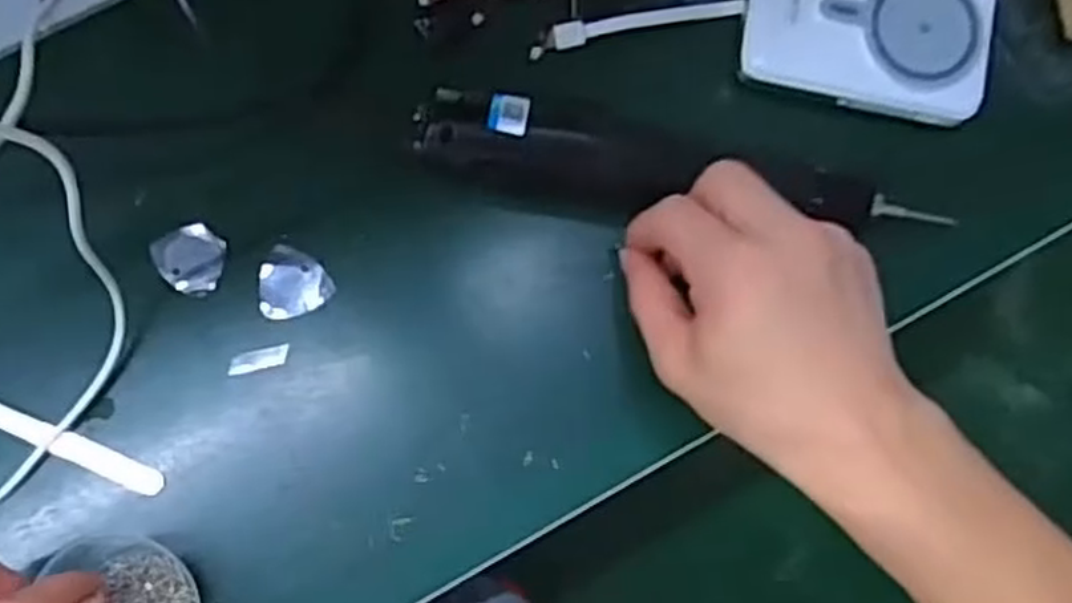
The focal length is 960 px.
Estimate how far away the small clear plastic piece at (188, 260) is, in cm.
42.4
